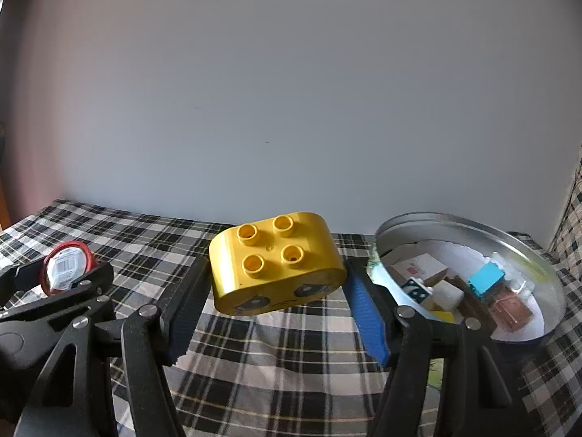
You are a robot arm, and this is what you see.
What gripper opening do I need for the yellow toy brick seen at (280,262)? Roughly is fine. 48 mm
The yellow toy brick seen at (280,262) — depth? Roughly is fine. 84 mm
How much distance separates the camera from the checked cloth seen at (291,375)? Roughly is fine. 155 mm
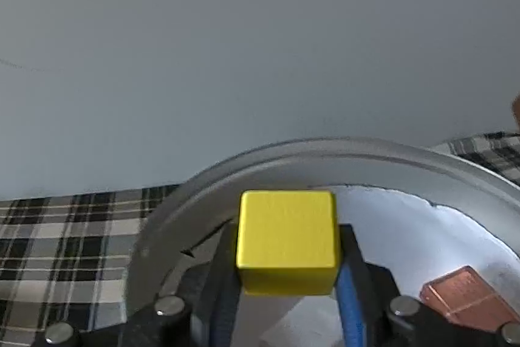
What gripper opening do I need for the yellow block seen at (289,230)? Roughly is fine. 26 mm
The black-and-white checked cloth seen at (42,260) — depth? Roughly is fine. 235 mm
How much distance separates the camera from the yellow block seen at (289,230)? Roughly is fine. 97 mm
